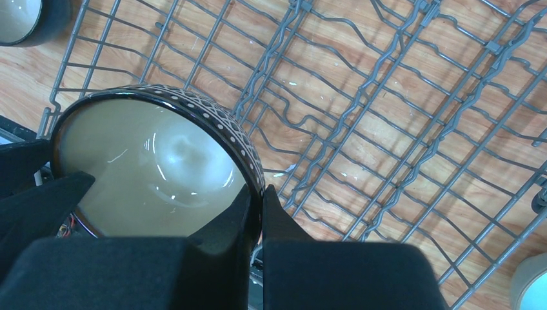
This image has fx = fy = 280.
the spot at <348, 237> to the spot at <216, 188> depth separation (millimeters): 172
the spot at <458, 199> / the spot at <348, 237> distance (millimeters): 134
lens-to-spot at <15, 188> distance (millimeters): 152
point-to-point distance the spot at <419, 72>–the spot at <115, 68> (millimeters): 377
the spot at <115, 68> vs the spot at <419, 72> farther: spot at <115, 68>
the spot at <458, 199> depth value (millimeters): 318
